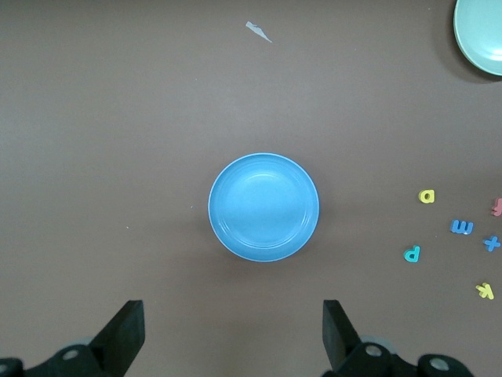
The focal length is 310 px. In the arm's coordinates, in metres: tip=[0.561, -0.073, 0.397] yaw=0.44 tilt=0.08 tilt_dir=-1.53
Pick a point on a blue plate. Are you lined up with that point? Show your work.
Blue plate: at (263, 199)
Where the gripper would land: (254, 191)
Gap right in the image ≈ 0.017 m
Gap up in the image ≈ -0.016 m
Image right, in the arm's axes = (cos(yaw), sin(yaw)) = (cos(0.44), sin(0.44)) = (0.905, 0.426)
Image up, in the arm's axes = (-sin(yaw), cos(yaw)) = (-0.426, 0.905)
Move = gap right * image right + gap up * image up = 0.017 * (0.905, 0.426) + (-0.016) * (-0.426, 0.905) = (0.022, -0.007) m
New position = tip + move = (0.561, -0.073) + (0.022, -0.007) = (0.583, -0.080) m
Distance to move = sqrt(0.022^2 + (-0.007)^2) = 0.023 m
Lined up (within 0.02 m)? 0.023 >= 0.02, so no
